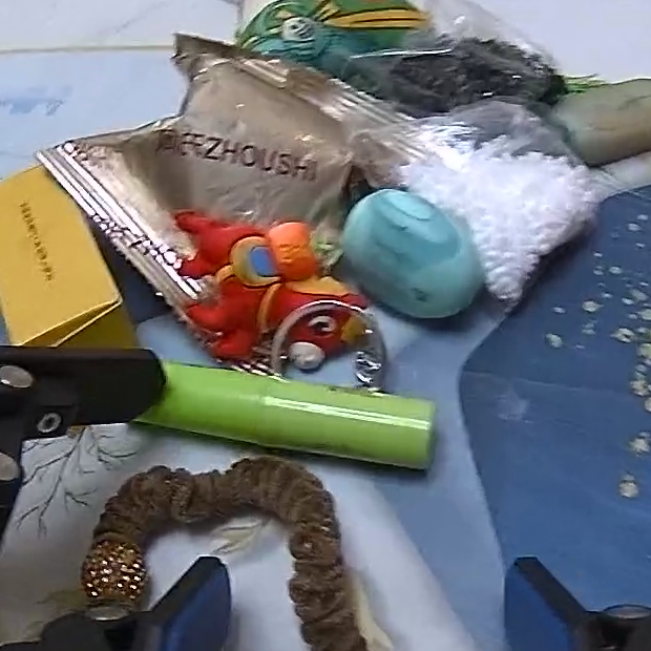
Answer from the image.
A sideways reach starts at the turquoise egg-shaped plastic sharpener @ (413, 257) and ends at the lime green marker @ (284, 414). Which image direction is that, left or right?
left
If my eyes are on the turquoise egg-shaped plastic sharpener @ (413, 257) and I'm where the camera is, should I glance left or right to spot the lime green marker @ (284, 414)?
left
